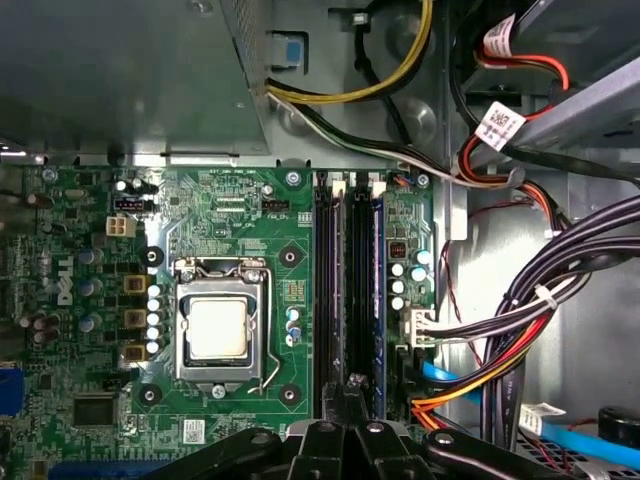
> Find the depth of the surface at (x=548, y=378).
Approx. 243 millimetres.
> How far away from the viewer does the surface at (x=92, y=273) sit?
Approx. 215 millimetres.
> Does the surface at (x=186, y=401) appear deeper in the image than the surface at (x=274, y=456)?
Yes.
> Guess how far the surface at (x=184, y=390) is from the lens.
Approx. 214 millimetres.
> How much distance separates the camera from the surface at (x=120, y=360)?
Approx. 213 millimetres.
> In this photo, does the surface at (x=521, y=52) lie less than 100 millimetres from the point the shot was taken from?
No.
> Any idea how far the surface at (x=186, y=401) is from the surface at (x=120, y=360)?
Approx. 42 millimetres.
